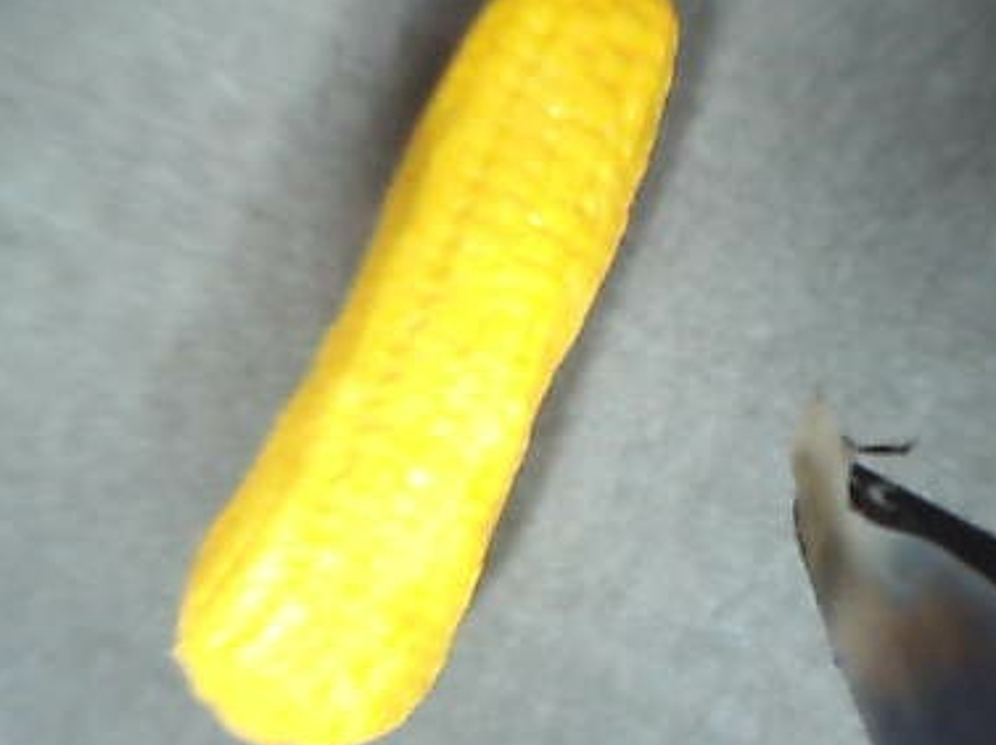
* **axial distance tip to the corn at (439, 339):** 3.5 centimeters.
